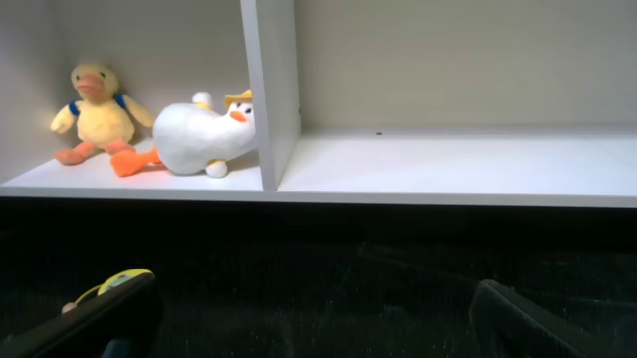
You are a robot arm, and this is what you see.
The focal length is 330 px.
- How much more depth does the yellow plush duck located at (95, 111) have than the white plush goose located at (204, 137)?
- The additional distance from the camera to the yellow plush duck located at (95, 111), beyond the white plush goose located at (204, 137), is 68 mm.
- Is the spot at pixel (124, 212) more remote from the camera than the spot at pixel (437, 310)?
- yes
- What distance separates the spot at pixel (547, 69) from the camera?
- The range from the camera to the spot at pixel (547, 69) is 414 mm.
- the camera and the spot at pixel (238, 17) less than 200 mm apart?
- no
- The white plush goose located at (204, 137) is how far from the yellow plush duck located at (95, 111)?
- The vector from the yellow plush duck located at (95, 111) to the white plush goose located at (204, 137) has a length of 176 mm.
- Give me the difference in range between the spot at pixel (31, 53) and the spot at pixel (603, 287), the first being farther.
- Relative to the camera, the spot at pixel (31, 53) is deeper than the spot at pixel (603, 287) by 70 mm.
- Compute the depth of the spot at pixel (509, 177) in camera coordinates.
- From the viewpoint of this photo, the spot at pixel (509, 177) is 330 mm away.
